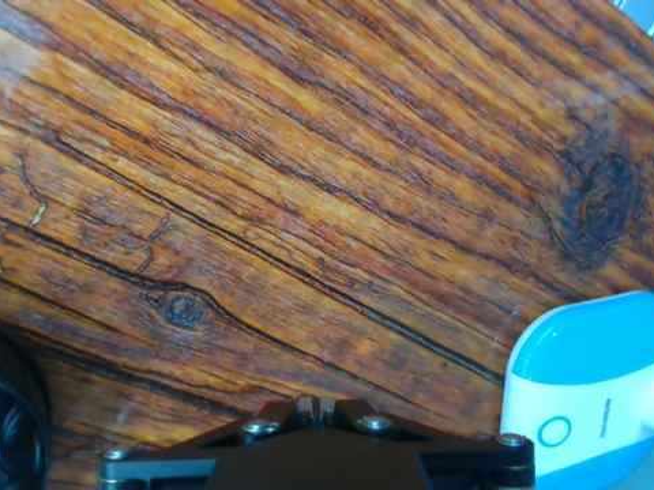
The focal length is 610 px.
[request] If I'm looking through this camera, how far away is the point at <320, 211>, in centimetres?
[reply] 35.8cm, roughly.
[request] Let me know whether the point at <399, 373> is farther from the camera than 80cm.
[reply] no
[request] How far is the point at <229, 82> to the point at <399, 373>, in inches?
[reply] Straight line: 8.9in.
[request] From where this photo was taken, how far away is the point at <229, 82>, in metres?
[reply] 0.315m or so.
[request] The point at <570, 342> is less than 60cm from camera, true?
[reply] yes
